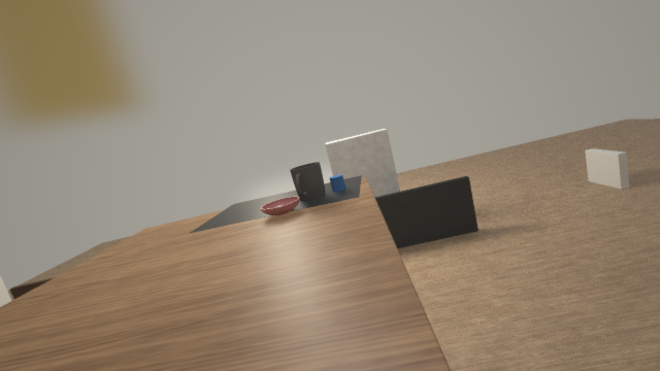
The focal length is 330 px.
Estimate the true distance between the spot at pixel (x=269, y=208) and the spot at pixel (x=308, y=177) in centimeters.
15.7 centimetres.
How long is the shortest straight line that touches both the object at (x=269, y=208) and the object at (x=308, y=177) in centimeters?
1.0 centimetres.
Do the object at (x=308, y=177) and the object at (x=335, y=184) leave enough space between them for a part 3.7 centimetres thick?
No.
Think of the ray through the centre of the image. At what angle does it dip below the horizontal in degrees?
10°.
